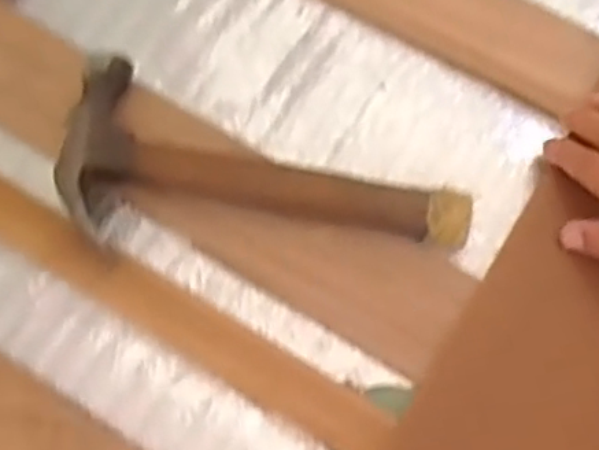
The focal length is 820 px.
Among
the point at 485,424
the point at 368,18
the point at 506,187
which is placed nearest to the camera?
the point at 485,424

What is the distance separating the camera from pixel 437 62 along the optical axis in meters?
0.61

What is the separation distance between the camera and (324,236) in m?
0.54

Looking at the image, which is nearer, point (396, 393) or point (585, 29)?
point (396, 393)

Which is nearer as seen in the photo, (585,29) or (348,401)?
(348,401)

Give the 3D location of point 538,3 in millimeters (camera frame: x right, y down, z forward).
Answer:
(180, -167, 619)

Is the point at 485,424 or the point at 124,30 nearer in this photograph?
the point at 485,424

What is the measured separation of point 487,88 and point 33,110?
0.33 meters

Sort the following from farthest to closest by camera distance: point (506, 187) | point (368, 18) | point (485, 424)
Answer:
1. point (368, 18)
2. point (506, 187)
3. point (485, 424)

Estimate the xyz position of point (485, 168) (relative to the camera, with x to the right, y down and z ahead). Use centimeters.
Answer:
(12.9, -3.9, 57.1)

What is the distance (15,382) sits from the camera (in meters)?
0.52

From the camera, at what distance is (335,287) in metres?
0.54

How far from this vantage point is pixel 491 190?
22.26 inches

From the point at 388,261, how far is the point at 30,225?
244 millimetres

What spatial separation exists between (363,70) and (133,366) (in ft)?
0.88

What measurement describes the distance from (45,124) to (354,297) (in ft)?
0.85

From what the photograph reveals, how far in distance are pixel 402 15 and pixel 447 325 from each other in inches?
9.52

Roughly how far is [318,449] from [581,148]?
10.03 inches

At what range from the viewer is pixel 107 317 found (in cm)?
54.2

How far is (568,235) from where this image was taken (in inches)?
20.55

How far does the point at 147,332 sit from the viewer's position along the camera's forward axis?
1.754ft

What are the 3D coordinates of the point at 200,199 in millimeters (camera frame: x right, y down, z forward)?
(-66, -17, 550)

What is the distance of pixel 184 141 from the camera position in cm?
56.4
